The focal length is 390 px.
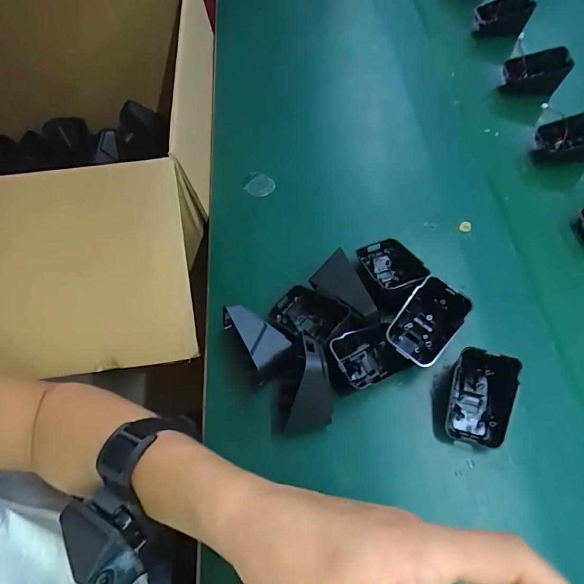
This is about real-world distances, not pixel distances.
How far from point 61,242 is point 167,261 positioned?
0.103 metres

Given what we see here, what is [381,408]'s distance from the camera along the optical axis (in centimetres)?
31.9

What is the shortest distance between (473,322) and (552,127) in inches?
9.67

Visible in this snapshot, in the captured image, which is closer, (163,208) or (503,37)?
(163,208)

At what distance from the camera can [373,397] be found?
1.061 feet

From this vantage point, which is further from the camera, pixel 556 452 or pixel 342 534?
pixel 556 452

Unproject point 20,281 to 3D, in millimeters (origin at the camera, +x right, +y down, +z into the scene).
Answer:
(-281, -11, 401)

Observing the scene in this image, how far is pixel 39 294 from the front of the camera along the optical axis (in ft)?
1.353

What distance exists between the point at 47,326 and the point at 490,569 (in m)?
0.450

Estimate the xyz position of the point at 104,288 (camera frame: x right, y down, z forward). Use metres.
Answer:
(-0.207, -0.004, 0.426)

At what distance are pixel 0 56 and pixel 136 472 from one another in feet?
2.423

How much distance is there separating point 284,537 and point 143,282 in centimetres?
33.3

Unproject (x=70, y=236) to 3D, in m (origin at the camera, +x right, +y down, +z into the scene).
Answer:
(-0.221, -0.055, 0.385)

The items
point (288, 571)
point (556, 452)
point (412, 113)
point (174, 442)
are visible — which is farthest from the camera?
point (412, 113)

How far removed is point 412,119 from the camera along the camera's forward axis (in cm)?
46.3

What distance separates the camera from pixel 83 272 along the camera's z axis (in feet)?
1.349

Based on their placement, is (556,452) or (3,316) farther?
(3,316)

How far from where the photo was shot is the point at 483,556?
156 millimetres

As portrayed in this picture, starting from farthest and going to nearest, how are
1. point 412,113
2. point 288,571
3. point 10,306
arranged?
1. point 412,113
2. point 10,306
3. point 288,571

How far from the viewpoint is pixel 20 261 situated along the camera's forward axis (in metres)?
0.391

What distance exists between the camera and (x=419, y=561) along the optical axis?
0.157 metres

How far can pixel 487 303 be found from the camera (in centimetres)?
35.7

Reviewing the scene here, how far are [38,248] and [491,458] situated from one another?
1.473ft
